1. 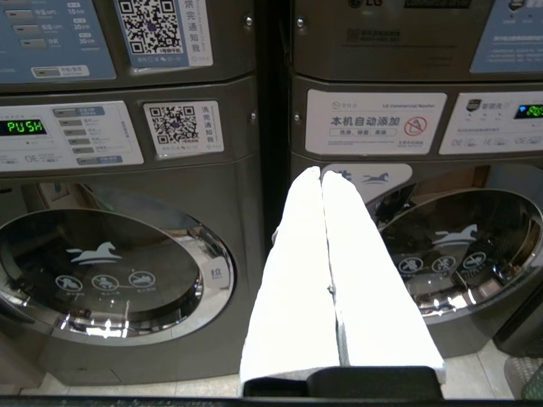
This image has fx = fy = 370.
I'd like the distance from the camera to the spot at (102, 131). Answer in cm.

51.9 centimetres

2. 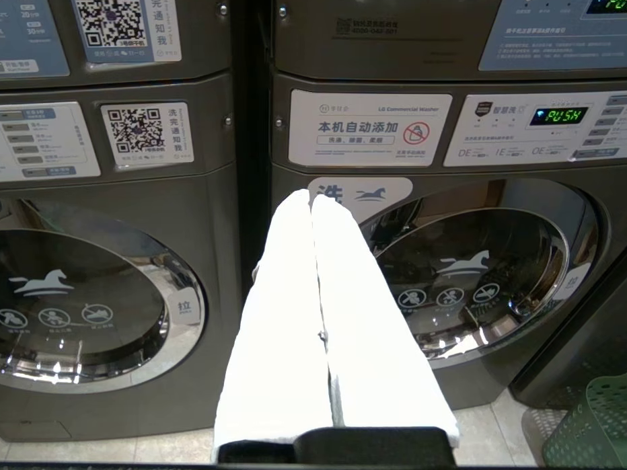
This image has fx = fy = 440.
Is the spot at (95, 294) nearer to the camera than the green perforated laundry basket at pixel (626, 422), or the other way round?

the spot at (95, 294)

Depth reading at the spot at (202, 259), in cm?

70.8 centimetres

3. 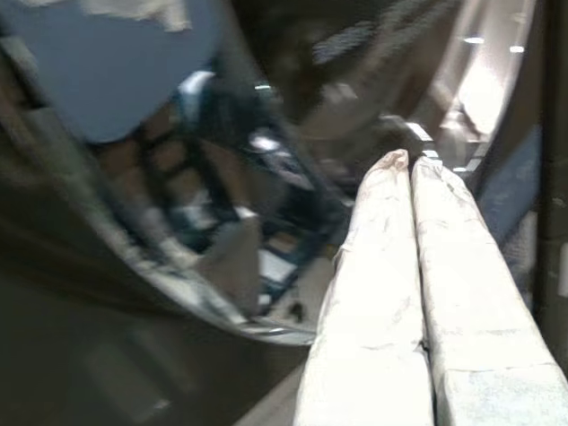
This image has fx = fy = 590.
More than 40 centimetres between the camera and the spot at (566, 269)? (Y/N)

Y

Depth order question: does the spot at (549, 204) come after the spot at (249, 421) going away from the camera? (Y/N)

Y

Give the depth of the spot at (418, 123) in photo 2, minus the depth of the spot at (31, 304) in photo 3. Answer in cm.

28.3 centimetres

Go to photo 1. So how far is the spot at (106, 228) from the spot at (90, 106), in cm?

26.7 centimetres

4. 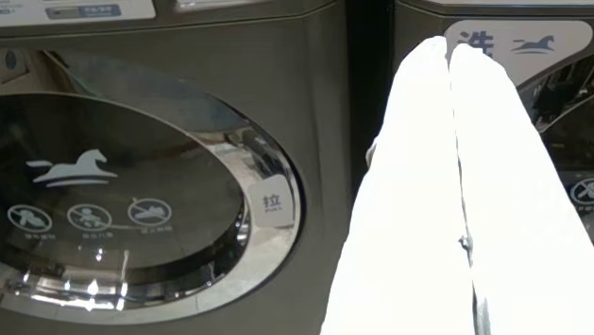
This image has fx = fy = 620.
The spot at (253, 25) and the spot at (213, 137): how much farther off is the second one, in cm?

13.1 centimetres

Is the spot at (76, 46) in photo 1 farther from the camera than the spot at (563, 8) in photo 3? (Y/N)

N

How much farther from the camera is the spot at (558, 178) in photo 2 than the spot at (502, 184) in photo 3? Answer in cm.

9.1 centimetres

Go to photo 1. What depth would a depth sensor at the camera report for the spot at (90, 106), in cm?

49.0 centimetres

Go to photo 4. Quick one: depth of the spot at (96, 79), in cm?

65.5 centimetres

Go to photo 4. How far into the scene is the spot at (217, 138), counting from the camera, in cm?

73.0 centimetres

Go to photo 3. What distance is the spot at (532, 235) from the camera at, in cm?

69.2 centimetres

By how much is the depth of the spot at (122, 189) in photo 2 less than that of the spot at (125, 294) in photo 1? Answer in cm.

26.7 centimetres

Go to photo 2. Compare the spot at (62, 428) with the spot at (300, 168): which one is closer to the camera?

the spot at (300, 168)

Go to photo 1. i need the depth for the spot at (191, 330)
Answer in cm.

93.7 centimetres

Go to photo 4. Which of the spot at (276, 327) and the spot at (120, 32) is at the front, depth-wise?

the spot at (120, 32)

